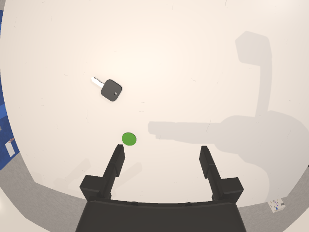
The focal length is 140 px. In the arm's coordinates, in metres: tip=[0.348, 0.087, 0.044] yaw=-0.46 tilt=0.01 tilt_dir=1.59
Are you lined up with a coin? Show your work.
Coin: at (128, 139)
Going straight down, the gripper lands at: (162, 126)
Error right in the picture ≈ -0.050 m
Error up in the picture ≈ -0.023 m
Picture right, in the arm's axes = (cos(yaw), sin(yaw)) = (cos(-0.46), sin(-0.46)) = (0.896, -0.444)
Picture up, in the arm's axes = (-sin(yaw), cos(yaw)) = (0.444, 0.896)
Move = error right * picture right + error up * picture up = -0.050 * (0.896, -0.444) + (-0.023) * (0.444, 0.896) = (-0.055, 0.002) m
Goal = tip + move = (0.348, 0.087) + (-0.055, 0.002) = (0.293, 0.089) m
Length of the move = sqrt((-0.055)^2 + 0.002^2) = 0.055 m
Lined up (within 0.02 m)? 0.055 >= 0.02, so no
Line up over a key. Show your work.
Key: at (109, 89)
Going straight down, the gripper lands at: (162, 126)
Error right in the picture ≈ -0.072 m
Error up in the picture ≈ 0.053 m
Picture right, in the arm's axes = (cos(yaw), sin(yaw)) = (cos(-0.46), sin(-0.46)) = (0.896, -0.444)
Picture up, in the arm's axes = (-sin(yaw), cos(yaw)) = (0.444, 0.896)
Move = error right * picture right + error up * picture up = -0.072 * (0.896, -0.444) + 0.053 * (0.444, 0.896) = (-0.041, 0.079) m
Goal = tip + move = (0.348, 0.087) + (-0.041, 0.079) = (0.307, 0.166) m
Length of the move = sqrt((-0.041)^2 + 0.079^2) = 0.089 m
Lined up already (within 0.02 m)? 0.089 >= 0.02, so no
